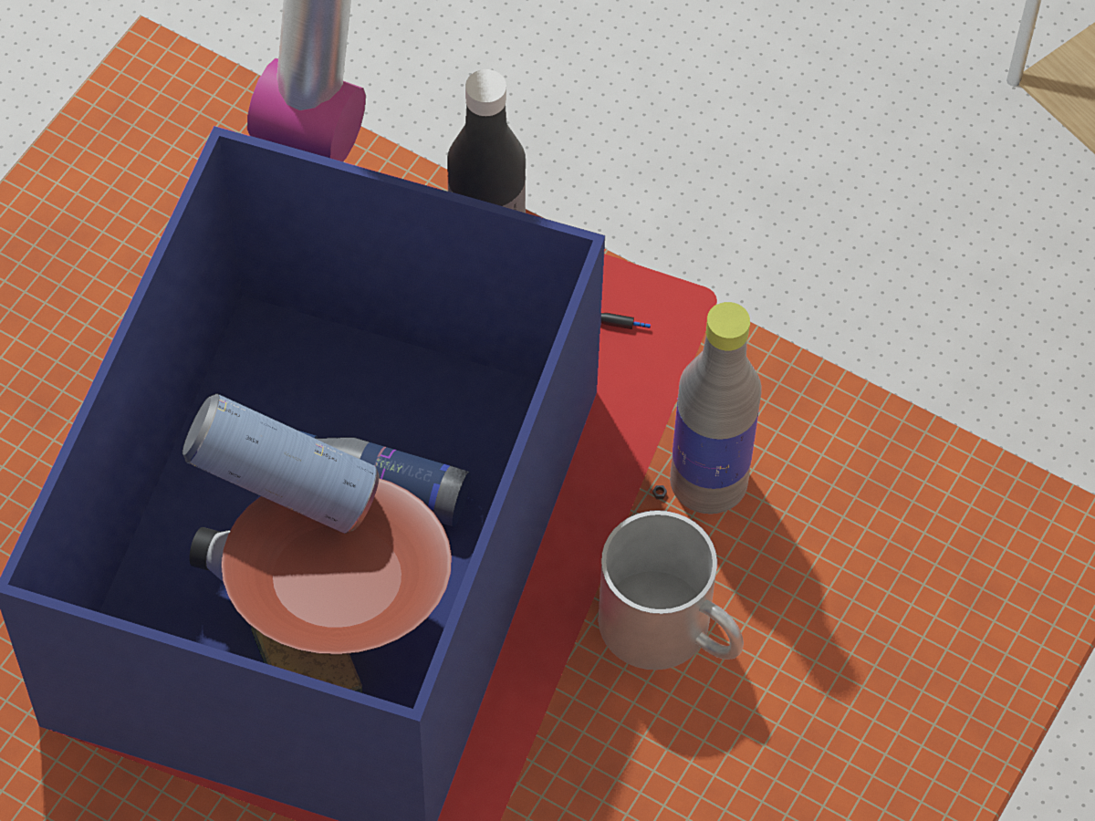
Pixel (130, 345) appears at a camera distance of 2.09 meters.
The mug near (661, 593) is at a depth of 2.21 meters.
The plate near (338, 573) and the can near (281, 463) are 0.09 meters apart.
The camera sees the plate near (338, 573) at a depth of 2.12 meters.
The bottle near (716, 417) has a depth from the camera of 2.13 meters.
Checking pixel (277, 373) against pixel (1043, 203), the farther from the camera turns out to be pixel (1043, 203).
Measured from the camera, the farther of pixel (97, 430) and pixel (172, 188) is pixel (172, 188).
